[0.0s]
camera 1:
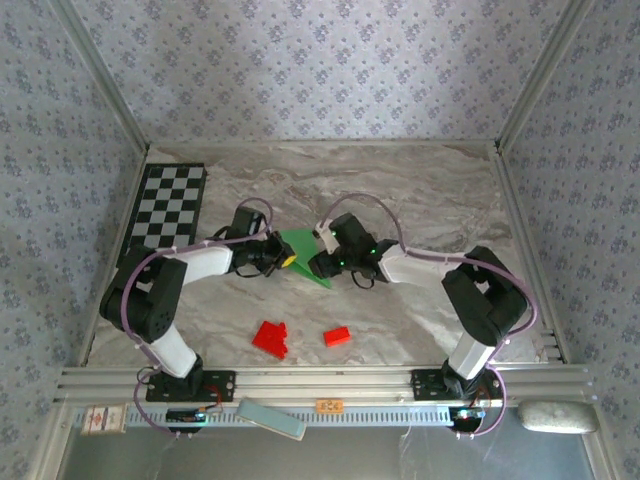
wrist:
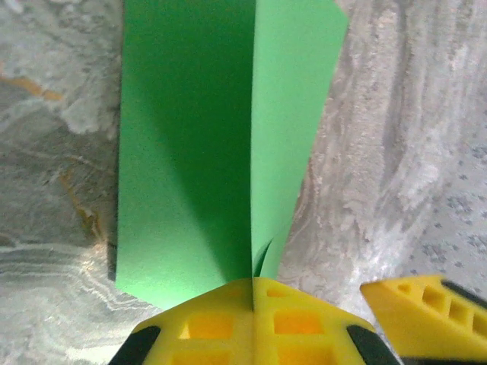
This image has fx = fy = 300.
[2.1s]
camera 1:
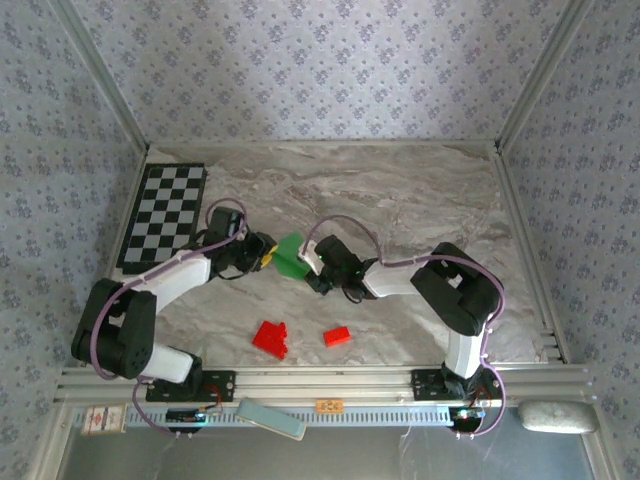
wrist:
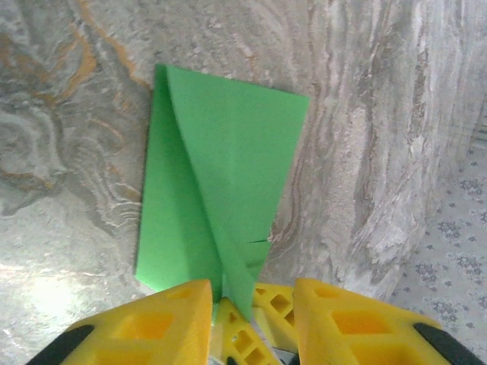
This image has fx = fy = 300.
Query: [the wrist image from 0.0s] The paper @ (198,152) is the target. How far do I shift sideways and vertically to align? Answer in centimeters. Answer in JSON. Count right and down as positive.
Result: {"right_cm": -1.7, "down_cm": -3.9}
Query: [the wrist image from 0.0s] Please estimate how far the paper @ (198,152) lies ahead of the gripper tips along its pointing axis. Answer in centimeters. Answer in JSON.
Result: {"result_cm": 2.2}
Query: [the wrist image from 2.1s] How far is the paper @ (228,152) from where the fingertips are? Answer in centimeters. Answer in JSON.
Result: {"result_cm": 8.3}
